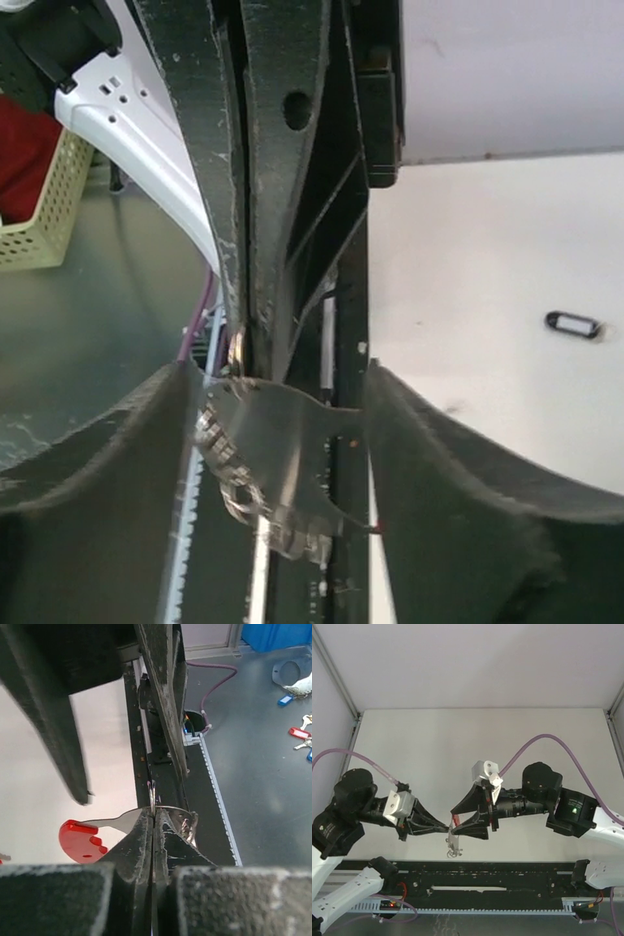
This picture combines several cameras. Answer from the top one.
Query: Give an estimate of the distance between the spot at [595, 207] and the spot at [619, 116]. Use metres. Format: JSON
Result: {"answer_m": 0.157}
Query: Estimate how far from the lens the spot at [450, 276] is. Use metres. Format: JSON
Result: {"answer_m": 0.606}
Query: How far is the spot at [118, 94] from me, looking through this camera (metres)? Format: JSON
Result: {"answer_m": 0.417}
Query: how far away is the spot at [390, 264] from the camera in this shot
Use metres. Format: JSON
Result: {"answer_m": 0.623}
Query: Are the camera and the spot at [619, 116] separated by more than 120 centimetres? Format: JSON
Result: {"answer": false}
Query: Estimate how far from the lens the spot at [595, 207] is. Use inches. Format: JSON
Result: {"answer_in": 25.0}
